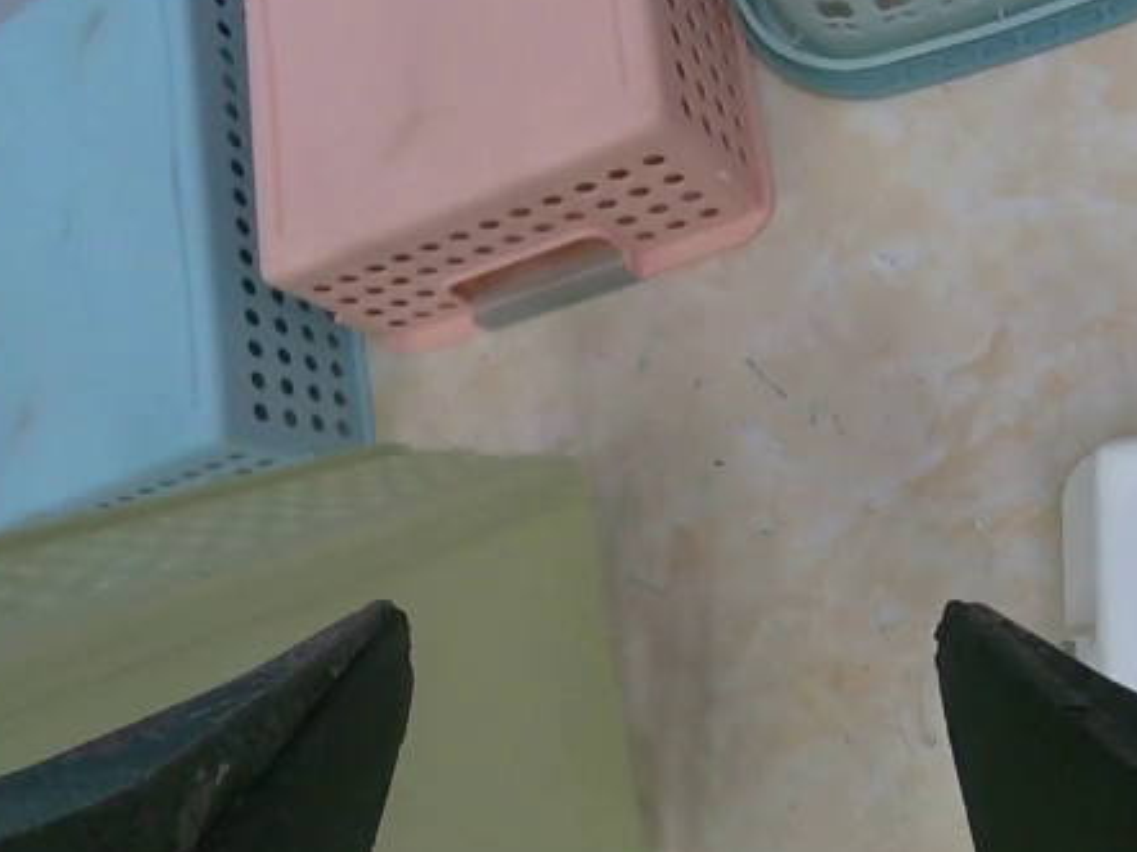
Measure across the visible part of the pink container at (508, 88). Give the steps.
Actual span ≈ 21.4 cm
Opposite edges: (252, 108), (756, 84)
Span in the image = √((756 − 252)² + (108 − 84)²) = 505 px
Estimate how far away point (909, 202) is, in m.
0.389
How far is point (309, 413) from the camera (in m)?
0.458
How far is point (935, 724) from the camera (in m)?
0.362
